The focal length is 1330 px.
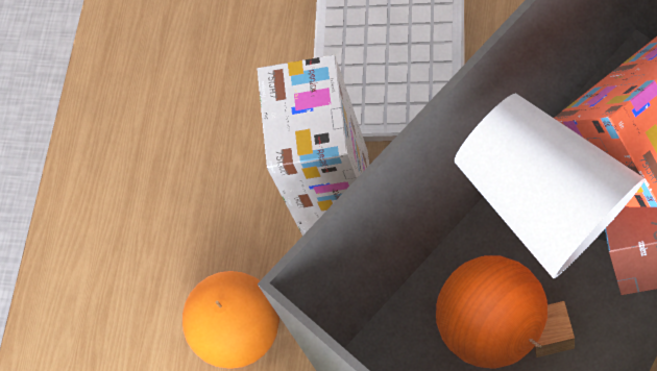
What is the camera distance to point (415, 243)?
3.388 ft

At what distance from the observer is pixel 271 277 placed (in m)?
0.86

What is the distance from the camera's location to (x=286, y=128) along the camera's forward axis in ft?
3.12

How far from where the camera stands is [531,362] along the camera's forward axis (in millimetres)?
1031

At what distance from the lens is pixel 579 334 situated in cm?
103.3

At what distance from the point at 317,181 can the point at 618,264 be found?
223mm

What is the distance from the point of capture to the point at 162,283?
1111mm

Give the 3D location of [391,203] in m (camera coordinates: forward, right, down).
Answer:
(0.938, 0.044, 0.013)

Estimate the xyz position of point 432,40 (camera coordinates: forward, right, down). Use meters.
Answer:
(1.141, 0.089, -0.125)

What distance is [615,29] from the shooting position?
108.3cm

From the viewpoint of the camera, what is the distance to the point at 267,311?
1029mm

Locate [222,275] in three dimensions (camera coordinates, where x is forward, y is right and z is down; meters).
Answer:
(1.040, -0.082, 0.070)

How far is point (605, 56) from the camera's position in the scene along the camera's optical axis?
1107 mm
